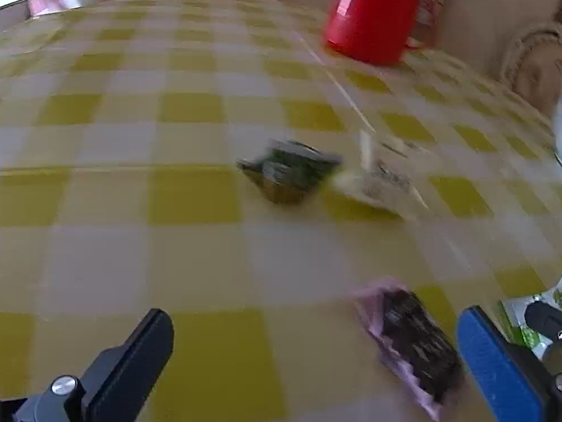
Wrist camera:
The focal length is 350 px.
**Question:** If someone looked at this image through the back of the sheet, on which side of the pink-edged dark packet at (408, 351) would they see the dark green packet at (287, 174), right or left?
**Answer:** right

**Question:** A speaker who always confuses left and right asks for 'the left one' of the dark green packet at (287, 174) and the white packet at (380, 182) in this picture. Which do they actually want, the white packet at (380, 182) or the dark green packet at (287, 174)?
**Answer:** the white packet

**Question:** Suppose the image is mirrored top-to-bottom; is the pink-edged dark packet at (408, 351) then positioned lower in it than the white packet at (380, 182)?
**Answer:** no

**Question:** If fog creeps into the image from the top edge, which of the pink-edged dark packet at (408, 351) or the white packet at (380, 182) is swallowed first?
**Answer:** the white packet

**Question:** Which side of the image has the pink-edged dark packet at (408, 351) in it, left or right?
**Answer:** right

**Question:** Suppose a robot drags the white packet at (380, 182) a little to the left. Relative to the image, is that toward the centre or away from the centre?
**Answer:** toward the centre

